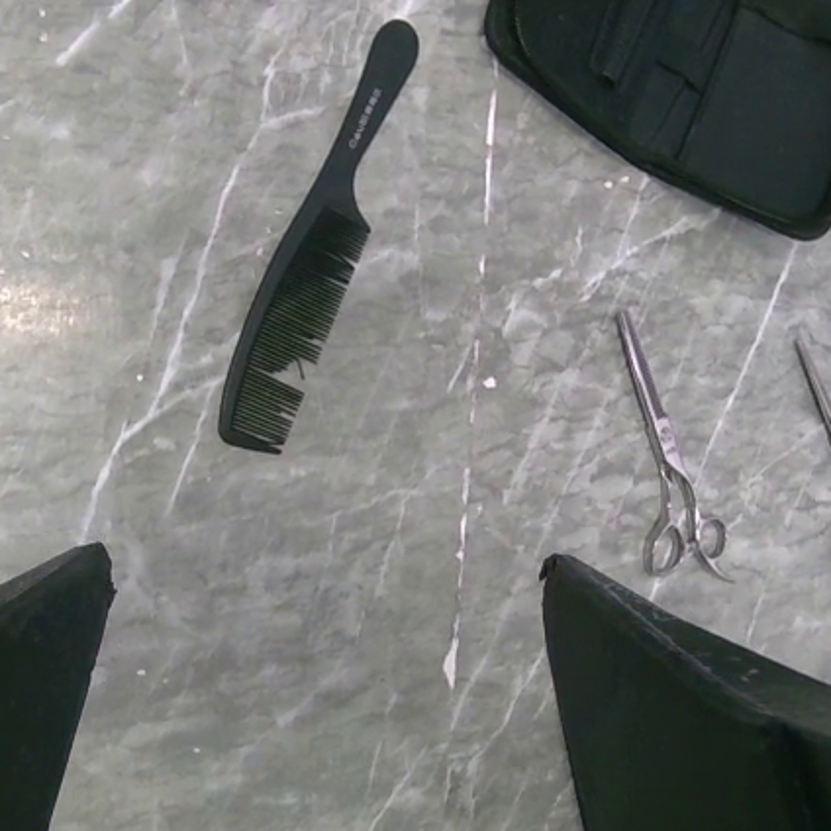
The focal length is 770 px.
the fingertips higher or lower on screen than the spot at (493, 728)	Higher
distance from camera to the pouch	0.39 metres
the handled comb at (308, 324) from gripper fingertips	0.21 metres
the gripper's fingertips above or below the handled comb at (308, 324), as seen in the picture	Below
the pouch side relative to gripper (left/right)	Right
